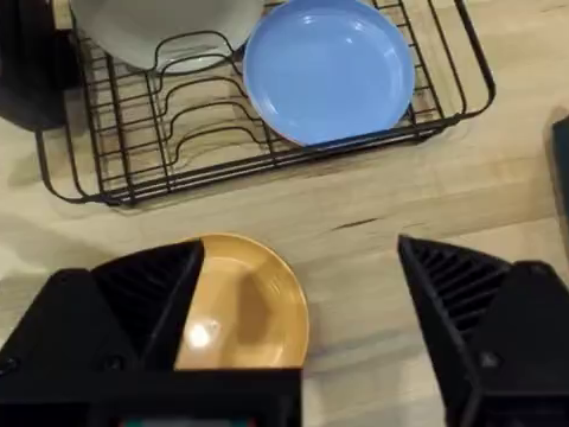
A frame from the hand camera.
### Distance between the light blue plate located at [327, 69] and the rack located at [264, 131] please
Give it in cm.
9.6

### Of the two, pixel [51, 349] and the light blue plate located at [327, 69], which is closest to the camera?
pixel [51, 349]

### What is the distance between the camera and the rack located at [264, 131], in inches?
18.4

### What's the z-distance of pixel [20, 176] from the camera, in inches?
17.7

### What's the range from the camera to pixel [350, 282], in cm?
44.2

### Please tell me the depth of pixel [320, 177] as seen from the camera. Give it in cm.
46.6

